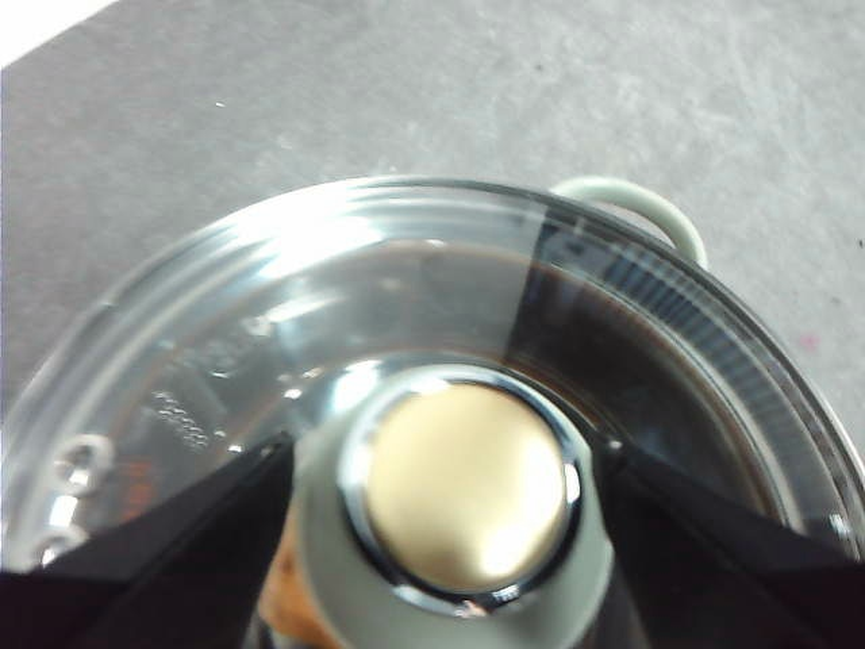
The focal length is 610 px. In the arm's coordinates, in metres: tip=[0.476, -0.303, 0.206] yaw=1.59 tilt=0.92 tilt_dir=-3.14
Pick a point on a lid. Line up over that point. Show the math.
Lid: pixel (295, 318)
Spot straight below the gripper: (442, 449)
Error right in the image ≈ -0.051 m
Error up in the image ≈ 0.070 m
Image right, in the arm's axes = (cos(yaw), sin(yaw)) = (cos(1.59), sin(1.59)) = (-0.019, 1.000)
Image up, in the arm's axes = (-sin(yaw), cos(yaw)) = (-1.000, -0.019)
Move = error right × image right + error up × image up = -0.051 × (-0.019, 1.000) + 0.070 × (-1.000, -0.019) = (-0.069, -0.052) m
New position = tip + move = (0.476, -0.303) + (-0.069, -0.052) = (0.407, -0.355) m
Distance to move = √((-0.069)² + (-0.052)²) = 0.086 m
Lined up to begin with (within 0.02 m)? 0.086 ≥ 0.02, so no
